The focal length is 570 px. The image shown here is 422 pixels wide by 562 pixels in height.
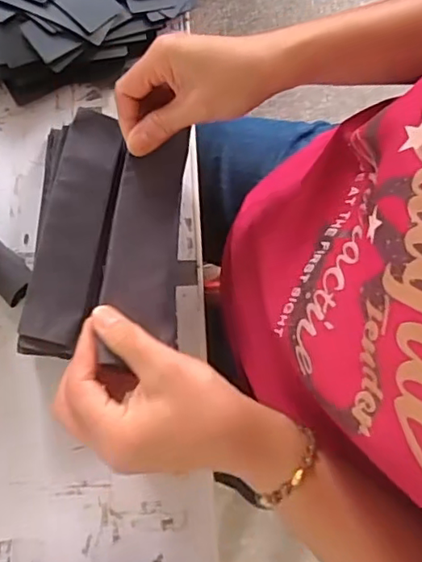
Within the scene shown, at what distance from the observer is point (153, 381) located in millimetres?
347

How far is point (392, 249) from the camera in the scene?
0.29m

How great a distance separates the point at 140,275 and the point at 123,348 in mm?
56

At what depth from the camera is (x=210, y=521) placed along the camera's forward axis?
1.580 ft

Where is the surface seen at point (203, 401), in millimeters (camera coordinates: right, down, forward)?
(-6, 66, 349)

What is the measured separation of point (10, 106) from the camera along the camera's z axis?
19.79 inches

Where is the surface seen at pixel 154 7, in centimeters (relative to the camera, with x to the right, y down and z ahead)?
(-5.4, -26.0, 50.1)

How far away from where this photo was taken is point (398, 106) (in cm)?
31.9

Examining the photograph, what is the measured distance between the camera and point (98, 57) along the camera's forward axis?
49.1cm

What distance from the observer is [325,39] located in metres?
0.38

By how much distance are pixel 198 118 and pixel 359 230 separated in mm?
133

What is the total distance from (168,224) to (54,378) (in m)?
0.17

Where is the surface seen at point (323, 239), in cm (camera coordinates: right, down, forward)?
(7.2, -3.0, 38.5)

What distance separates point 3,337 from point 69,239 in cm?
10.7

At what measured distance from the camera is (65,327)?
0.43 metres

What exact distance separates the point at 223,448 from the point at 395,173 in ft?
0.60

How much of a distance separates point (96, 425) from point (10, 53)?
0.33 meters

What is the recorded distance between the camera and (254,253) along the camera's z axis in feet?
1.42
